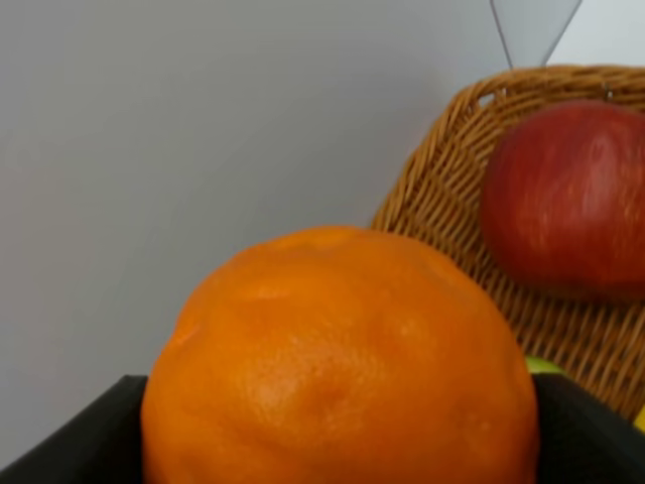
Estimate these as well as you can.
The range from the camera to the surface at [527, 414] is 0.093 meters.
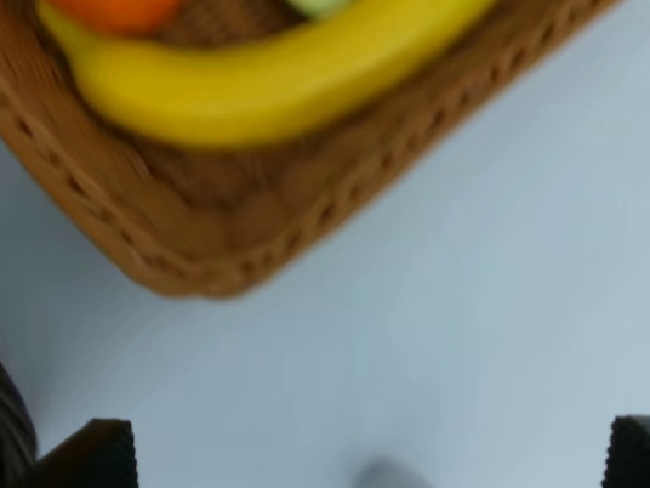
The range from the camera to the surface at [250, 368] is 0.296 meters.
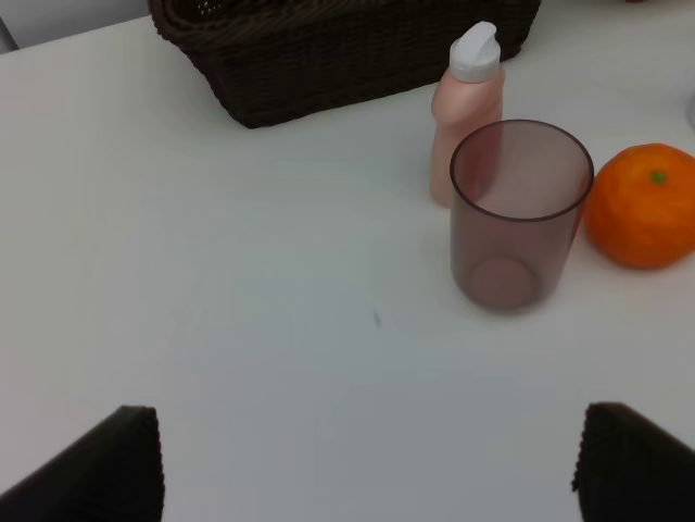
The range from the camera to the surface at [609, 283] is 0.409 meters.
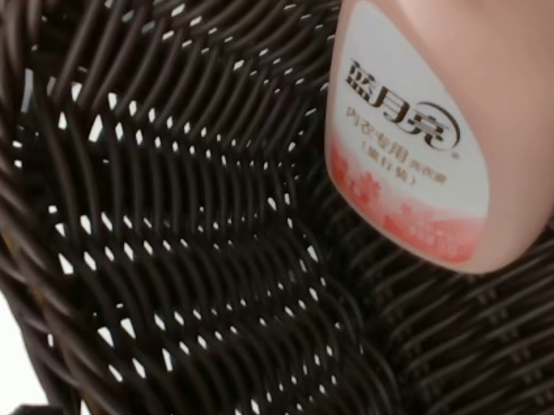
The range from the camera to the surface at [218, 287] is 0.181 meters.
